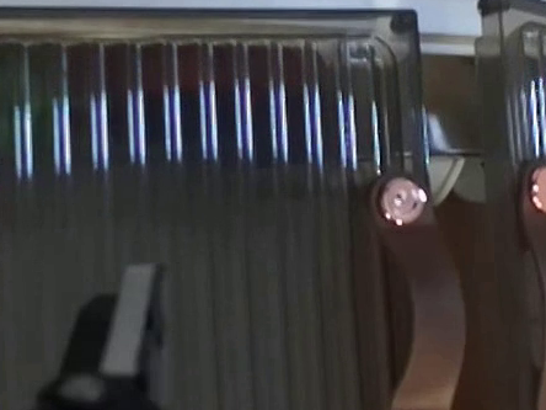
| the spot at (531, 25) camera depth | 334 mm. |
| lens-to-spot at (371, 159) distance | 316 mm. |
| camera depth of the spot at (64, 264) | 283 mm. |
| depth to the spot at (199, 390) | 293 mm. |
| depth order the spot at (314, 97) vs the spot at (129, 384) - farther | The spot at (314, 97). |
| sensor-to-spot at (188, 138) distance | 296 mm. |
